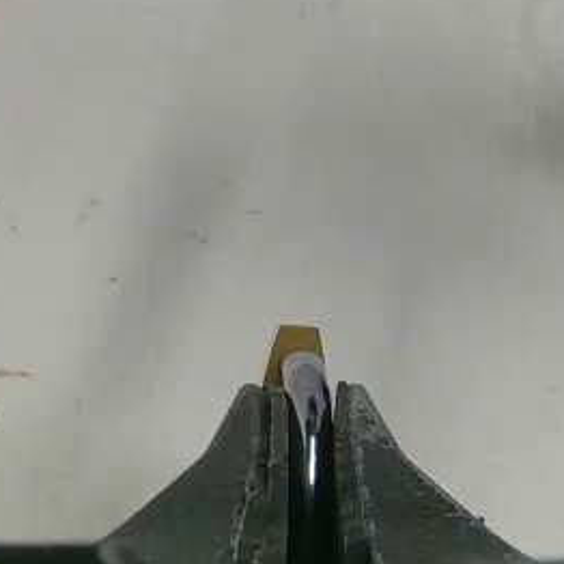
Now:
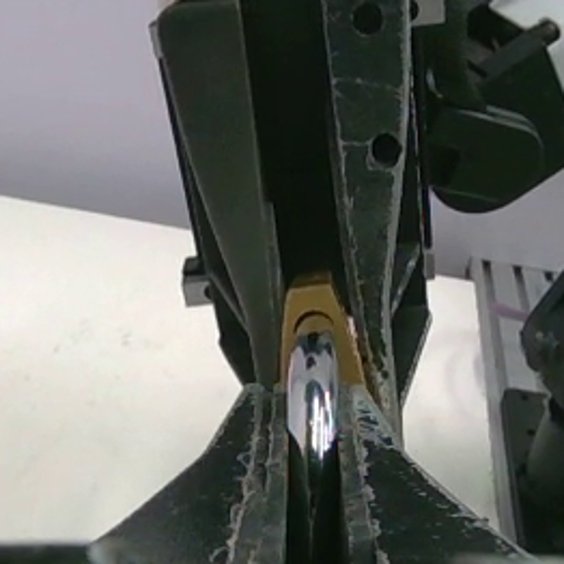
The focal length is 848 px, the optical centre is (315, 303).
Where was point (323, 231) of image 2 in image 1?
out of view
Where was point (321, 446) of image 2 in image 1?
moved
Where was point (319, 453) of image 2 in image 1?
moved
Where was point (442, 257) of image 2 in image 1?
out of view
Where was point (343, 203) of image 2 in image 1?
out of view
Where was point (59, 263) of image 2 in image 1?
out of view
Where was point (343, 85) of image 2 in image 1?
out of view
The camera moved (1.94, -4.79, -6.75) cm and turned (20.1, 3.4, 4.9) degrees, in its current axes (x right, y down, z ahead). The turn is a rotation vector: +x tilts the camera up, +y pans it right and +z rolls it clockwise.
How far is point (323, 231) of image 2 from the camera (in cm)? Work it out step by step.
In image 1: out of view, so can't triangulate
Estimated depth ≈ 23.0 cm
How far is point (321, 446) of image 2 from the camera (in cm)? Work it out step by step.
In image 1: it moved, so can't triangulate
Estimated depth ≈ 11.7 cm
